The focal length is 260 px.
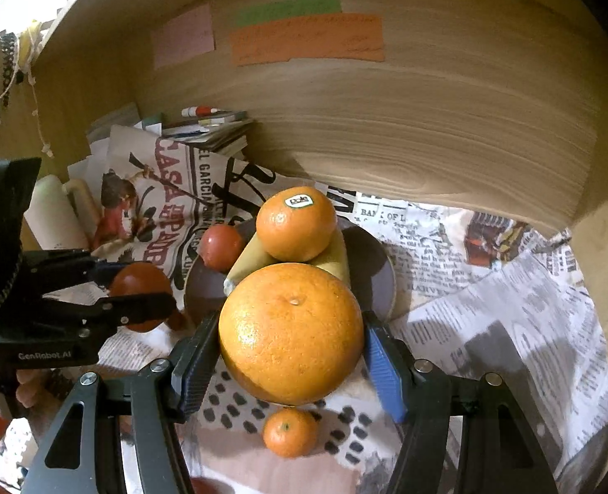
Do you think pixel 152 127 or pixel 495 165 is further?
pixel 152 127

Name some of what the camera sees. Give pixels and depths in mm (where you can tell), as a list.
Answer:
- cream mug (54, 211)
- plate (375, 260): 242 mm
- small mandarin (290, 431): 118 mm

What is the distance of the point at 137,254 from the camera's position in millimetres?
281

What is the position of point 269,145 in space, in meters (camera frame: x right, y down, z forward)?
(-0.050, -0.151, 0.360)

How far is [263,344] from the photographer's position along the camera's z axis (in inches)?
3.26

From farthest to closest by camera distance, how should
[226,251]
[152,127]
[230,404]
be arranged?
[152,127]
[226,251]
[230,404]

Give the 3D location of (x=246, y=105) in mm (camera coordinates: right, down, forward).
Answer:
(-81, -207, 328)

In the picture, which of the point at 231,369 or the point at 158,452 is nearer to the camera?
the point at 158,452

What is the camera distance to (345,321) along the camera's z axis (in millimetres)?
93

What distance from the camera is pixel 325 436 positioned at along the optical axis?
0.14 metres

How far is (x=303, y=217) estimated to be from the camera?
0.19 meters

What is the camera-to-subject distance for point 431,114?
247mm

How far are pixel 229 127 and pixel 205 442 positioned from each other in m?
0.34

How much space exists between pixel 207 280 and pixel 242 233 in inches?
2.85

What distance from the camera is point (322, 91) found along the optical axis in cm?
28.0

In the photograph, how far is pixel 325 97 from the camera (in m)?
0.28

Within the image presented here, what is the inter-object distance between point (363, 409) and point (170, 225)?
32.4 centimetres

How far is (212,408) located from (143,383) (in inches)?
4.69
